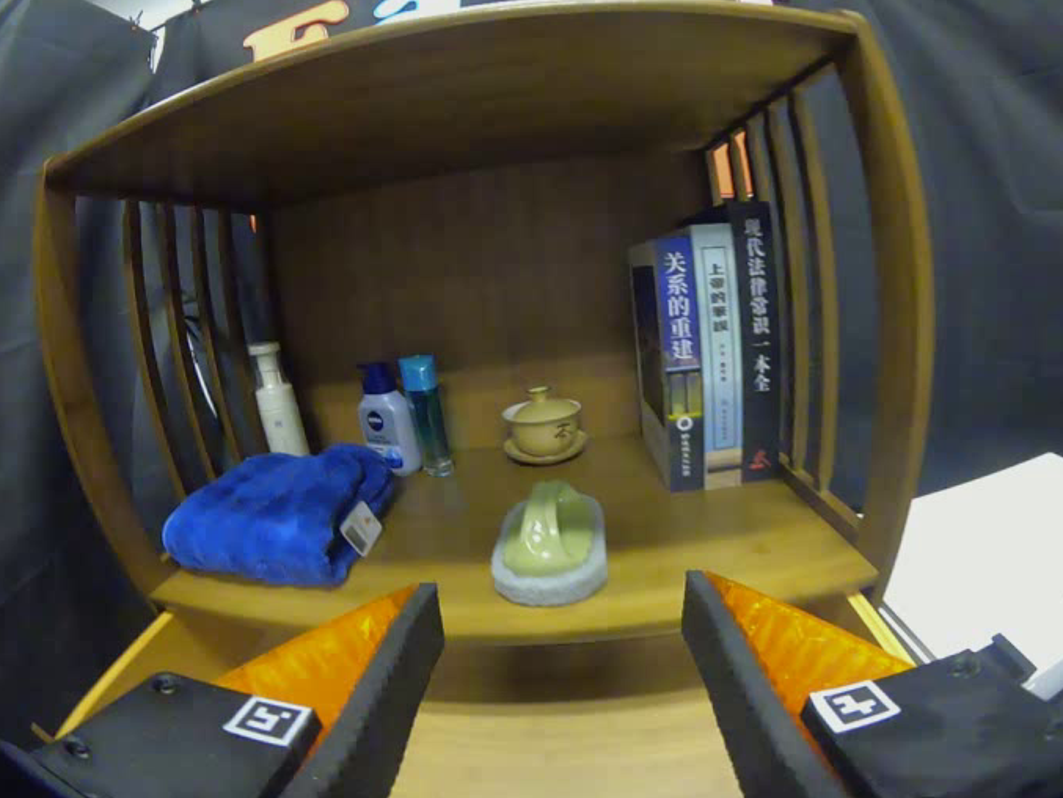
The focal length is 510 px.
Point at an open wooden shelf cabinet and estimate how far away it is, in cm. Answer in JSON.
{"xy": [669, 545], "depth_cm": 36.3}
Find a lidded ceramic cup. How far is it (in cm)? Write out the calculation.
Location: (547, 423)
Endpoints: (504, 426), (583, 426)
Span in the image = 583 - 504 = 79 px
Physical span ≈ 8.5 cm
Distance = focal length × physical span / span in the image = 510 × 8.5 / 79 = 54.9 cm
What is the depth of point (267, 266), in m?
0.57
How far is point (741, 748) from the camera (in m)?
0.07
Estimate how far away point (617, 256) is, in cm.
60.2
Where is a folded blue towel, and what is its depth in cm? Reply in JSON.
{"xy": [278, 520], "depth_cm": 34.2}
